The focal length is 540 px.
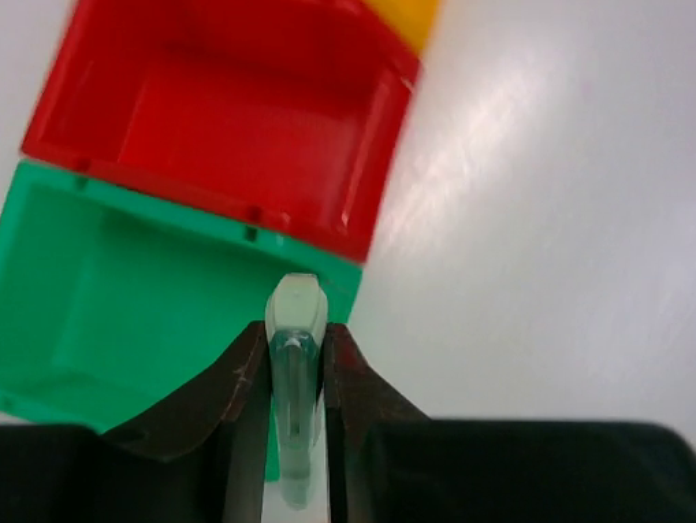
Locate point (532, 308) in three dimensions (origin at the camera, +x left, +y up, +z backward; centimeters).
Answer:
(-10.9, -2.8, -32.2)

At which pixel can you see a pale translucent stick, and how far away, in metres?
[293,392], 0.135 metres

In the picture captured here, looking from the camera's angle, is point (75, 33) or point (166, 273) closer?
point (75, 33)

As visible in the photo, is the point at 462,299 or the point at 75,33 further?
the point at 462,299

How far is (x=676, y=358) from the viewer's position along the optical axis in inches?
12.52

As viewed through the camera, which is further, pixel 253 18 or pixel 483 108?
pixel 483 108

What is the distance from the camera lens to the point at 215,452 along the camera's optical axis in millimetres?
68

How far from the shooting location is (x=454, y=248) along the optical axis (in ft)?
1.073

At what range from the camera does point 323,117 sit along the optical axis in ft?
1.095

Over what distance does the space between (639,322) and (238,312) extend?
23.7 cm

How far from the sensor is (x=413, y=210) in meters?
0.330

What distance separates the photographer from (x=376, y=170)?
0.977 feet

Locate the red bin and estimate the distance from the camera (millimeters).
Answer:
(230,118), 337 millimeters

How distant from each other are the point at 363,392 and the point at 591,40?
327mm

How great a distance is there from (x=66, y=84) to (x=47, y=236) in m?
0.078

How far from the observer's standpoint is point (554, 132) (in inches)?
13.13

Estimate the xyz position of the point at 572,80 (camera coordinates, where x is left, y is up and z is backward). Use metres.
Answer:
(-0.137, 0.111, -0.337)

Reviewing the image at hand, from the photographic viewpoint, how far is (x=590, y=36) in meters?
0.339

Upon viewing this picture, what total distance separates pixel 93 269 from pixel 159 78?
128 millimetres
